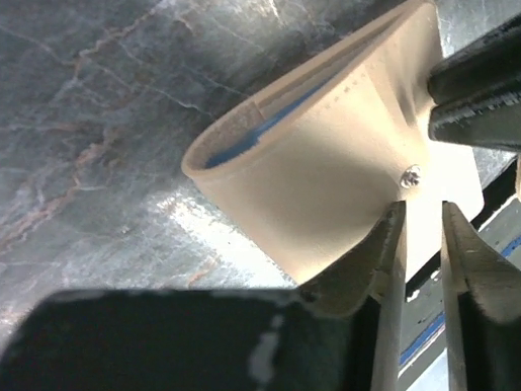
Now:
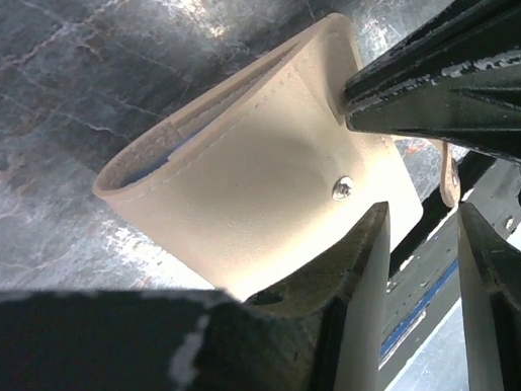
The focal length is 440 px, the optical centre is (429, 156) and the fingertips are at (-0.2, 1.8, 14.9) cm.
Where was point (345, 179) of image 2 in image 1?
[414, 168]
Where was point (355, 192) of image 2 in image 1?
[425, 183]
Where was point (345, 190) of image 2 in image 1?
[413, 179]
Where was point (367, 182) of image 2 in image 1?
[437, 173]
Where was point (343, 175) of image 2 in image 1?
[413, 164]
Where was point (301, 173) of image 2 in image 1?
[377, 161]
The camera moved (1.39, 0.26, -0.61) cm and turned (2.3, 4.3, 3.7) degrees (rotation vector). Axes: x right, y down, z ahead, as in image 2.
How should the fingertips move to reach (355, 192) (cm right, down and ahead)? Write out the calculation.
Match in image 1: (425, 183)
Lens distortion: small
With the camera's turn undone = (425, 183) rotated by (-2.3, -4.3, -3.7) degrees = (394, 202)
Shift in x = 394 − 355 = 39 px
Pixels from centre = 394 − 429 = -35 px
Depth = (focal length × move right − pixels from centre × move ahead) ÷ shift = (440 × 1.39 − (-35) × (-0.61)) ÷ 39 = (611.6 − 21.35) ÷ 39 = 590.25 ÷ 39 = 15.1 cm
Right of the camera = (x − centre x) × depth ÷ focal length = (355 − 429) × 15.1 ÷ 440 = -2.5 cm
Down from the camera = (y − centre y) × depth ÷ focal length = (192 − 156) × 15.1 ÷ 440 = 1.2 cm
Offset = (right, down, depth) − fingertips = (-2.5, 1.2, 15.1) − (-0.2, 1.8, 14.9) = (-2.3, -0.6, 0.2) cm
Is that point where the fingertips would close? maybe
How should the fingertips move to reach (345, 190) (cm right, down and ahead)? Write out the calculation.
Match in image 1: (413, 179)
Lens distortion: small
With the camera's turn undone = (413, 179) rotated by (-2.3, -4.3, -3.7) degrees = (382, 199)
Shift in x = 382 − 345 = 37 px
Pixels from centre = 382 − 429 = -47 px
Depth = (focal length × move right − pixels from centre × move ahead) ÷ shift = (440 × 1.39 − (-47) × (-0.61)) ÷ 37 = (611.6 − 28.67) ÷ 37 = 582.93 ÷ 37 = 15.8 cm
Right of the camera = (x − centre x) × depth ÷ focal length = (345 − 429) × 15.8 ÷ 440 = -3.0 cm
Down from the camera = (y − centre y) × depth ÷ focal length = (190 − 156) × 15.8 ÷ 440 = 1.2 cm
Offset = (right, down, depth) − fingertips = (-3.0, 1.2, 15.8) − (-0.2, 1.8, 14.9) = (-2.8, -0.6, 0.9) cm
Is that point where the fingertips would close? maybe
